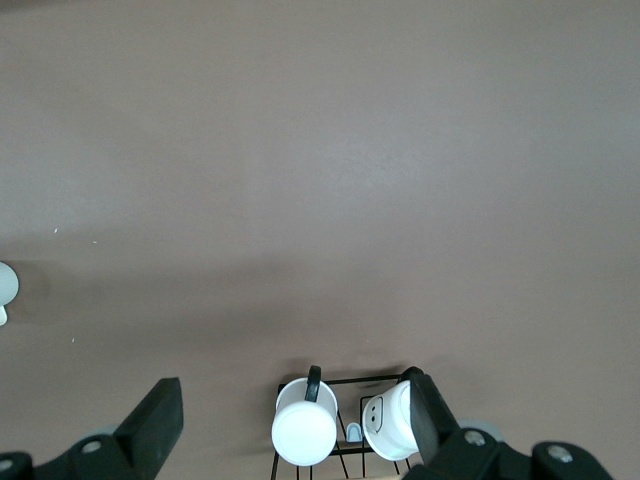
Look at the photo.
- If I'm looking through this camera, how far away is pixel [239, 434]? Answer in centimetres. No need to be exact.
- 67 cm
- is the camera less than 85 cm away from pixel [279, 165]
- yes
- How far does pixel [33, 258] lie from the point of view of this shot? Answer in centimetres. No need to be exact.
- 63 cm
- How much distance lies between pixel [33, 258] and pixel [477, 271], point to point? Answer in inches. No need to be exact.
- 29 in
